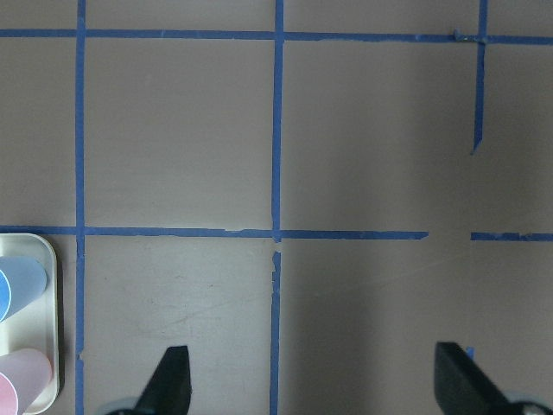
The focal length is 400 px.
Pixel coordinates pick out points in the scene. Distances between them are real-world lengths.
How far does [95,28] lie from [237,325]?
0.395 metres

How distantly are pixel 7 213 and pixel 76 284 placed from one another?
0.120 meters

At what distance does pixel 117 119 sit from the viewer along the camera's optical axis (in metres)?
0.483

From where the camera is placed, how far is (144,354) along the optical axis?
1.630 ft

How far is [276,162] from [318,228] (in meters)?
0.095

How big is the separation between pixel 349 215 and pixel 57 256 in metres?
0.359

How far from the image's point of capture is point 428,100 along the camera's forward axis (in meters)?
0.483

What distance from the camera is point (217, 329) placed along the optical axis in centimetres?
49.6

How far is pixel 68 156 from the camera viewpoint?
48.5cm

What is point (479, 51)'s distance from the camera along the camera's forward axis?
47.9 centimetres

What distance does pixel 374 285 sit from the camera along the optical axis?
494mm

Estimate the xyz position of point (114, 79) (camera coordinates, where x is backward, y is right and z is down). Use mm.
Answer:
(-480, -202, -153)

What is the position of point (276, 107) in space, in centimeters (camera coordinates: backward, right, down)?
(-48.3, -0.9, -11.9)

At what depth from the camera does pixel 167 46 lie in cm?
47.8

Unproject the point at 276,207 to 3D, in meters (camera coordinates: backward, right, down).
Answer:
(-0.489, -0.009, 0.000)

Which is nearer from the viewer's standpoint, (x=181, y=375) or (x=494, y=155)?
(x=181, y=375)

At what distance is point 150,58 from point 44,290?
0.306 meters

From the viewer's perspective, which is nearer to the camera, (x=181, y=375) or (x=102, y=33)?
(x=181, y=375)

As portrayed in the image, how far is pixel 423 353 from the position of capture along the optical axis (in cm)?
49.8

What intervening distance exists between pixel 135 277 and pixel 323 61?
345 millimetres
